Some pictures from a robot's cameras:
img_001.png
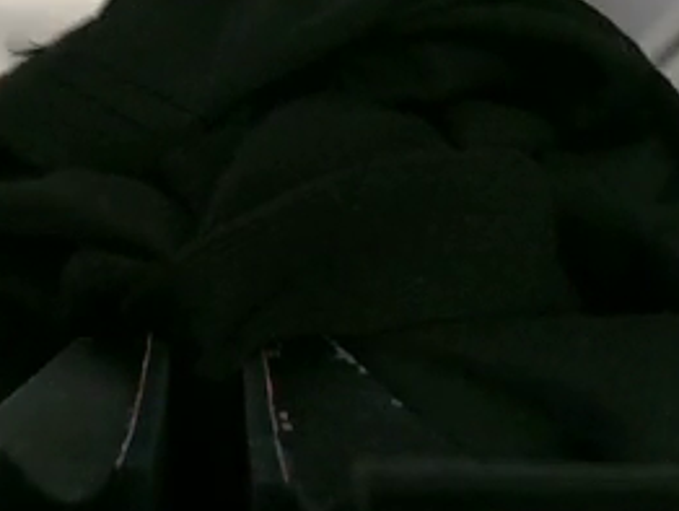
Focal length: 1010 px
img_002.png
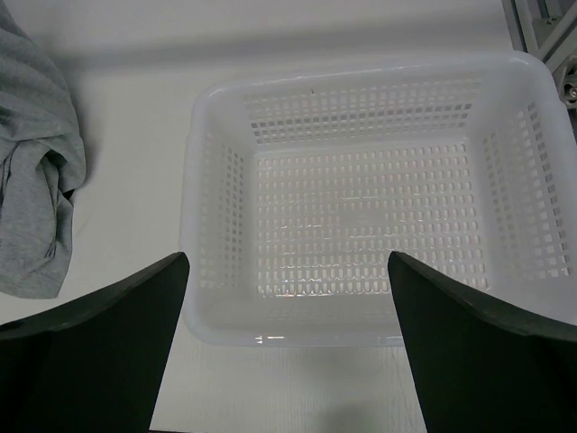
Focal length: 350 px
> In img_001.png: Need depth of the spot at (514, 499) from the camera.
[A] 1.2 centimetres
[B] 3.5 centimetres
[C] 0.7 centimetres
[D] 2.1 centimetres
B
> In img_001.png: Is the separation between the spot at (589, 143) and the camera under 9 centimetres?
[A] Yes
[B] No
B
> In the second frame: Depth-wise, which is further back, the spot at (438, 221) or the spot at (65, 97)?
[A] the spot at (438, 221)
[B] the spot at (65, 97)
B
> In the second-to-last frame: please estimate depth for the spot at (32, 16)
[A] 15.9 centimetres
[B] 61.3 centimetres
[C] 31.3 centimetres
B
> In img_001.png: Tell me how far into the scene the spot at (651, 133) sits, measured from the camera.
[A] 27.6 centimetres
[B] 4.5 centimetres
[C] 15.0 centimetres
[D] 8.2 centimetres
C
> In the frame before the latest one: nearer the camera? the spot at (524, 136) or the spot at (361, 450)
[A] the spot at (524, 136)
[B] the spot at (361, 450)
B
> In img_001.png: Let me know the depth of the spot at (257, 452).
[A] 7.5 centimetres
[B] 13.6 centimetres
A
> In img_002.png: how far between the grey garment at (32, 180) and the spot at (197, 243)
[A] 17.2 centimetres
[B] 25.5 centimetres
B
